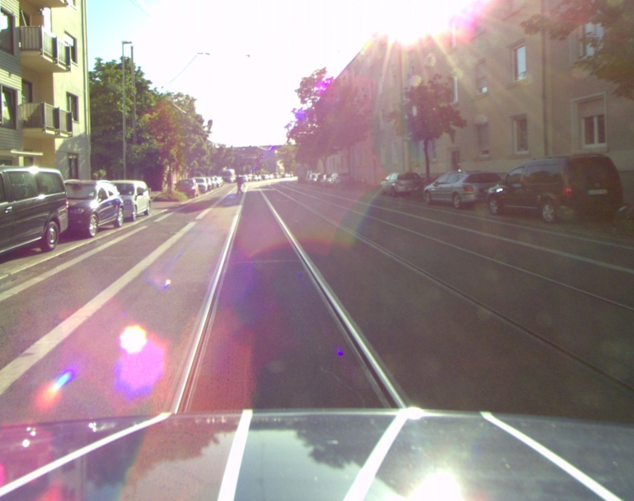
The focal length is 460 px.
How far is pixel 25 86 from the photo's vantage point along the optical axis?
16.2 m

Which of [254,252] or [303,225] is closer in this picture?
[254,252]

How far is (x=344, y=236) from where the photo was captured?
1211cm

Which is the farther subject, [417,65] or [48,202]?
[417,65]

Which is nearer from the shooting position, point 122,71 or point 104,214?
point 104,214

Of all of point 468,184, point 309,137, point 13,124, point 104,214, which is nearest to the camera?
point 104,214

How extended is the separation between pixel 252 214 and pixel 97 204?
23.6 ft

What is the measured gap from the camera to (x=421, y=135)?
23647 millimetres

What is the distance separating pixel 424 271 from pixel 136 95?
27566 mm

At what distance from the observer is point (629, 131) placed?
15592 mm

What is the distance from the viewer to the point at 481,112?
2433 cm

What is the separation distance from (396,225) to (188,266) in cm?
760

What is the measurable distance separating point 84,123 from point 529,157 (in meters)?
20.3

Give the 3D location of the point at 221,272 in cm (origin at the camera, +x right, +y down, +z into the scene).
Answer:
(-173, 37, 817)

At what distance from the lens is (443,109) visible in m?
23.3

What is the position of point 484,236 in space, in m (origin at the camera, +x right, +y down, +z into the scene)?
(4.00, -0.43, 12.38)

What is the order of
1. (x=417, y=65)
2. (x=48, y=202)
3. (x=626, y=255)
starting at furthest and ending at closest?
1. (x=417, y=65)
2. (x=626, y=255)
3. (x=48, y=202)

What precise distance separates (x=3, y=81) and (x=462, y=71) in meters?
22.5

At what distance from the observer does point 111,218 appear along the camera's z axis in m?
13.2

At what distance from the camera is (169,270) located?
8289mm

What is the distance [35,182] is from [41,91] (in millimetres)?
11174

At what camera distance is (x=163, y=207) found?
24.3m

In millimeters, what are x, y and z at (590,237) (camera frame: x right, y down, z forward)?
(6424, -413, 12430)
